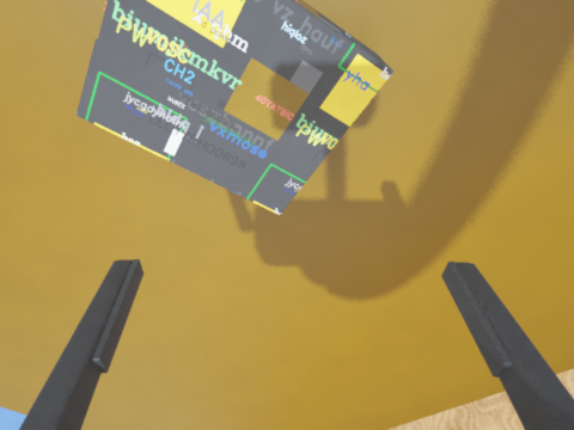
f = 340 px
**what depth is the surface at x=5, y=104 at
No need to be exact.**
around 23 cm

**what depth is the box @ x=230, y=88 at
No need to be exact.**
around 19 cm

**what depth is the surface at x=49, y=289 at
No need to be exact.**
around 35 cm

